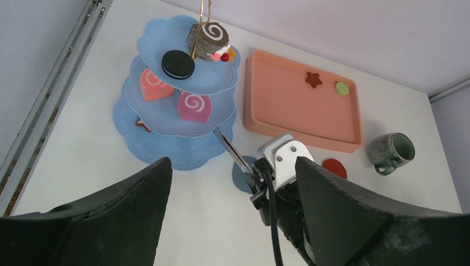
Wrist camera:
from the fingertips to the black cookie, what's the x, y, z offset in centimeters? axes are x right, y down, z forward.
(-8.0, -11.6, 18.4)

